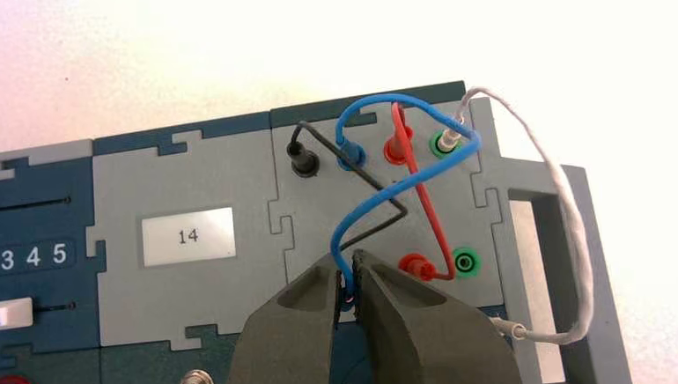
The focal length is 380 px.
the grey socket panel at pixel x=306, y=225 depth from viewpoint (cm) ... 18
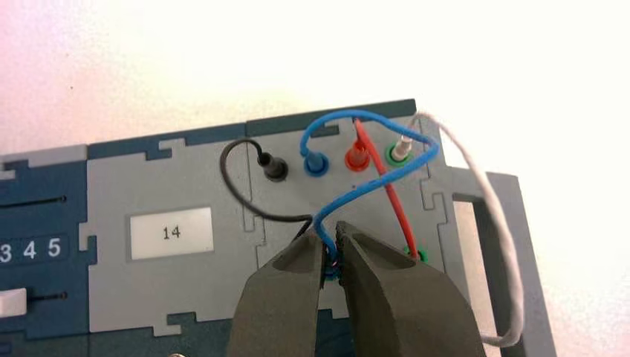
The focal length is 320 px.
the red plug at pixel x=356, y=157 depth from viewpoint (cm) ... 17
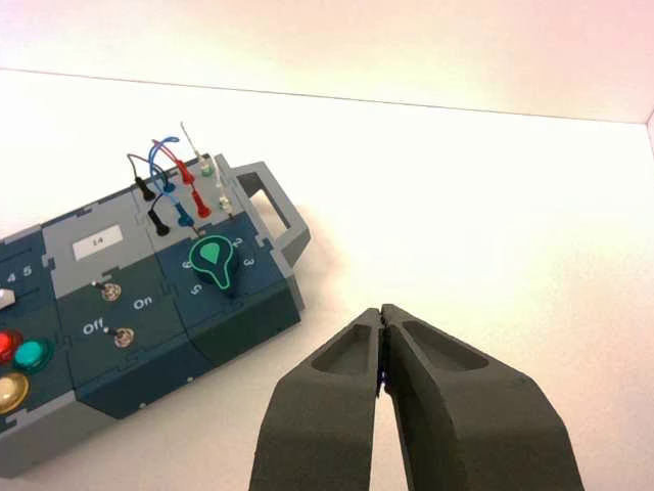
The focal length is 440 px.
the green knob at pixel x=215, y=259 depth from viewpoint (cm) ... 41
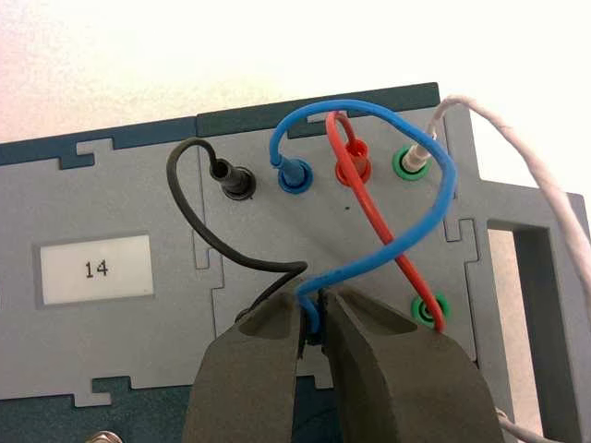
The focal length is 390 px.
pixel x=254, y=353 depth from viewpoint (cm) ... 8
